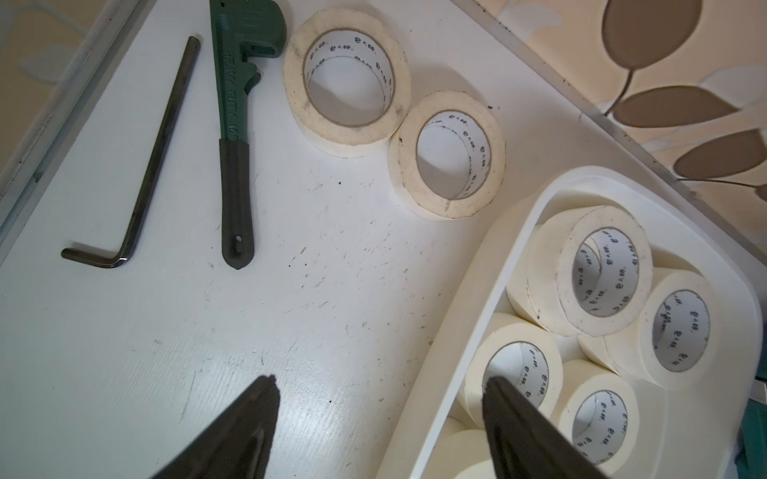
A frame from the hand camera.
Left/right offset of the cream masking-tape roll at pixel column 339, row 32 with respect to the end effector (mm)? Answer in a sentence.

Taken left-right from the claw, the cream masking-tape roll at pixel column 339, row 32 is located 37 millimeters left.

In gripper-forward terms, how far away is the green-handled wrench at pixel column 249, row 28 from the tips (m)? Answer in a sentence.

The green-handled wrench at pixel column 249, row 28 lies ahead of the gripper tips, along the gripper axis, by 0.218 meters.

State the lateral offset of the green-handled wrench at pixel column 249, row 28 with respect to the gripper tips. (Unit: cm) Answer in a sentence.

The arm's lateral step to align the jaws with the green-handled wrench at pixel column 249, row 28 is 11.4 centimeters left.

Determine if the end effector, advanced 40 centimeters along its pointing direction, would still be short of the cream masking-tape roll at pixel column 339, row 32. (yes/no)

no

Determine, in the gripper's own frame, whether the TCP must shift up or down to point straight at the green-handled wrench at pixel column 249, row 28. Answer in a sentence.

To aim directly at the green-handled wrench at pixel column 249, row 28, the end effector must shift, in its own frame, up.

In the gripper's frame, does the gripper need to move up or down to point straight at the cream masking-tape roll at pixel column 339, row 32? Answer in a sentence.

In the gripper's own frame, the vertical direction toward the cream masking-tape roll at pixel column 339, row 32 is up.

